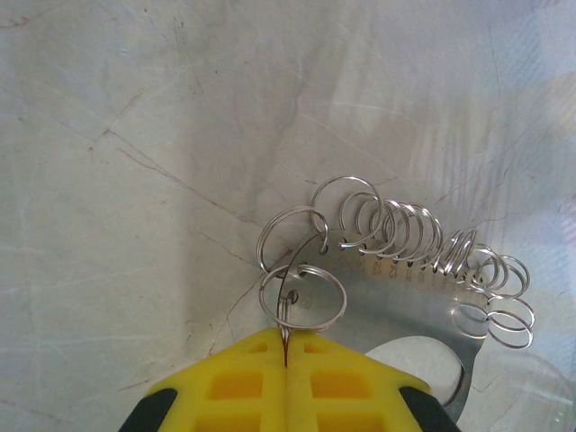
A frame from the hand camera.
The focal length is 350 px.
Operator: Going by depth from the camera, is the point at (135, 314) the nearer one relative to the point at (360, 224)? Yes or no?
Robot: Yes.
Operator: Can you measure the point at (252, 247) to the point at (135, 314)?
Robot: 1.3 inches.
Operator: How far does the point at (467, 257) lie from the point of view of this shot?
Robot: 6.8 inches.
